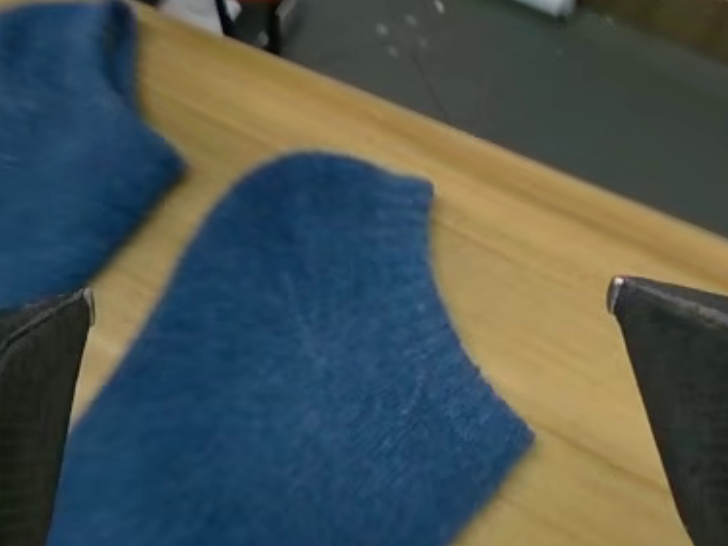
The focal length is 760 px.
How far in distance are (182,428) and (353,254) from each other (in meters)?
0.056

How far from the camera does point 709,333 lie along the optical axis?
86 millimetres

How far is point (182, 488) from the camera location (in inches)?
6.46

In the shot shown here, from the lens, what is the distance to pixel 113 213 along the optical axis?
0.651 feet

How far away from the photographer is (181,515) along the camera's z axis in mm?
162

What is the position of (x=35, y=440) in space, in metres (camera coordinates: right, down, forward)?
(-0.037, 0.019, 0.082)

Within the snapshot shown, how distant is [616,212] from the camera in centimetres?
18.6

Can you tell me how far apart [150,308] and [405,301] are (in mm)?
63

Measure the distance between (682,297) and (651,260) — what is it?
0.090m

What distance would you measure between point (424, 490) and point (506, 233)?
63mm

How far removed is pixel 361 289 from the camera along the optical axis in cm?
17.9

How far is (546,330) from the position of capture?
17.4 centimetres

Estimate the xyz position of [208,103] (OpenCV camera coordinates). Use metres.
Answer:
(-0.045, -0.048, 0.211)

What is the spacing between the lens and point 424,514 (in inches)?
6.25

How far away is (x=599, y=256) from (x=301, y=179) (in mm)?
74

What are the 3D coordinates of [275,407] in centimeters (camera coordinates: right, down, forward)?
(-2.0, 3.0, 17.0)

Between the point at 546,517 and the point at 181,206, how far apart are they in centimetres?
11.5

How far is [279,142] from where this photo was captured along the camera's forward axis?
0.201 meters
